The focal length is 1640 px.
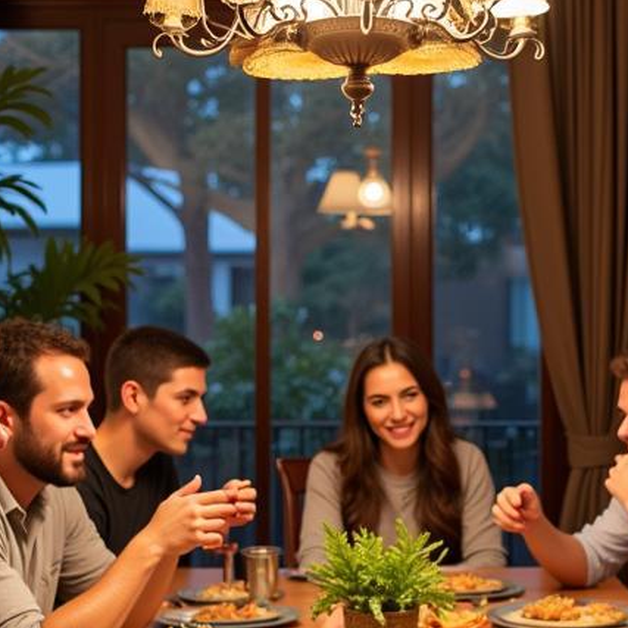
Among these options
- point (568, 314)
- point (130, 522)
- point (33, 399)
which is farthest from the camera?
point (568, 314)

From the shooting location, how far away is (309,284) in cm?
587

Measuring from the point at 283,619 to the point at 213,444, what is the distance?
2.76 metres

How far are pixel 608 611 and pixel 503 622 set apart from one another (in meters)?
0.21

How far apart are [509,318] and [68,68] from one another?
5.84ft

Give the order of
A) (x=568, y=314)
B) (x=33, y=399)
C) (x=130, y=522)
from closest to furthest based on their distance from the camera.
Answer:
1. (x=33, y=399)
2. (x=130, y=522)
3. (x=568, y=314)

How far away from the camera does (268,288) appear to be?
5.86 m

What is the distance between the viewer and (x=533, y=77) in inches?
219

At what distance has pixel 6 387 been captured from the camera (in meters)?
3.01

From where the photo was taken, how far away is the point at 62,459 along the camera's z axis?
9.79 ft

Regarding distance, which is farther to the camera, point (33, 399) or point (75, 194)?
point (75, 194)

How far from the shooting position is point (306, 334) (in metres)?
5.88

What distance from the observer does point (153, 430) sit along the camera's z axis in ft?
12.3

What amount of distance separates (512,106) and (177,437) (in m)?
2.34

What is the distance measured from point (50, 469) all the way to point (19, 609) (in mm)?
479

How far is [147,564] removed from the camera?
2693mm

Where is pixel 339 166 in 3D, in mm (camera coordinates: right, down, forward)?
(91, -515, 5850)

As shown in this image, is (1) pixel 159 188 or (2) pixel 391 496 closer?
(2) pixel 391 496

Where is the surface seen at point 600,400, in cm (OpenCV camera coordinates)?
(97, 29, 550)

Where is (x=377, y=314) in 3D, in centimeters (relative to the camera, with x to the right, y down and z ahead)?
(23, 0, 587)

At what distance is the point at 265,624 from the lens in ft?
10.2

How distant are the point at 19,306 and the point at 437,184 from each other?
1.58 metres
